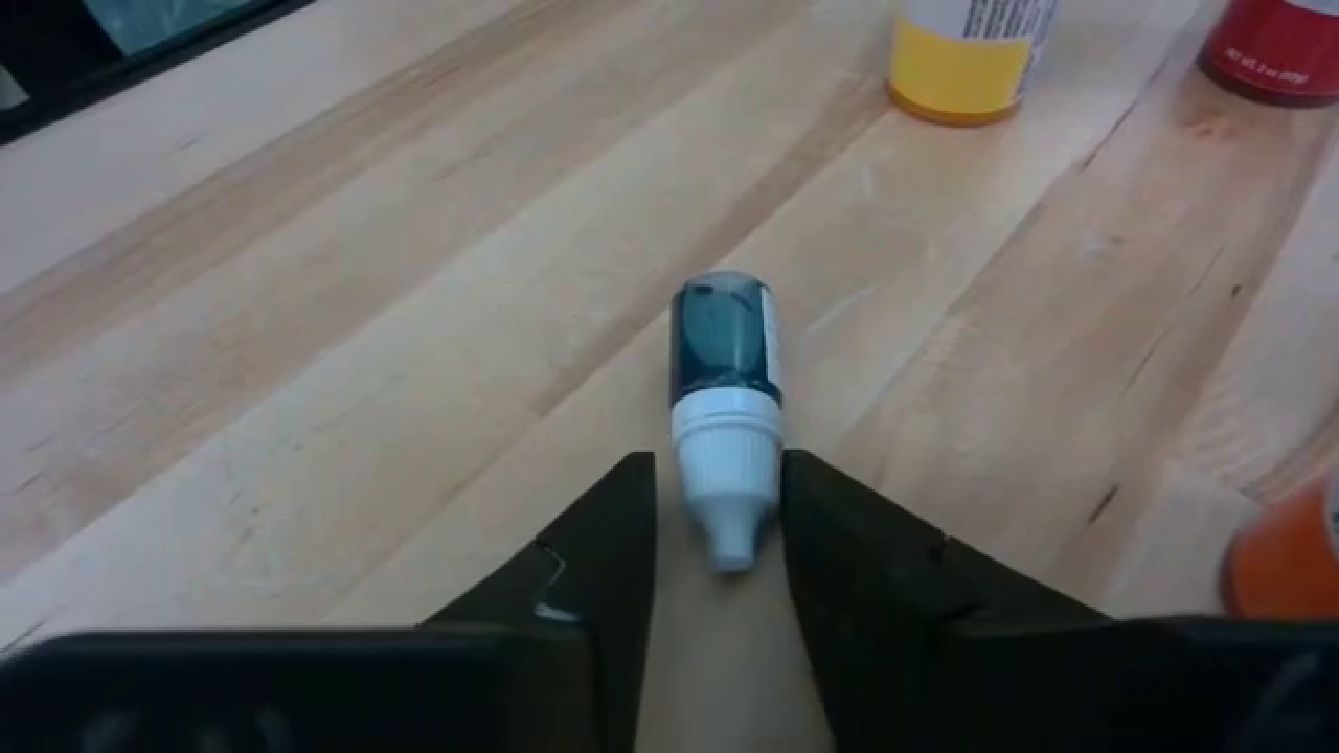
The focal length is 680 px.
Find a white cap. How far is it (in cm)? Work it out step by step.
Pixel: (727, 448)
Endpoints: (725, 388), (725, 572)
Apparent size = 572 - 388 = 184 px
True size ≈ 2.7 cm
Distance = focal length × true size / apparent size = 680 × 2.7 / 184 = 10.0 cm
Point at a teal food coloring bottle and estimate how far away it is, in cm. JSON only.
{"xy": [727, 346], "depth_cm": 10.8}
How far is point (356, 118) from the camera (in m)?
0.183
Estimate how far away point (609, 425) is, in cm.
12.1
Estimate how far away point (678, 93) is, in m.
0.179
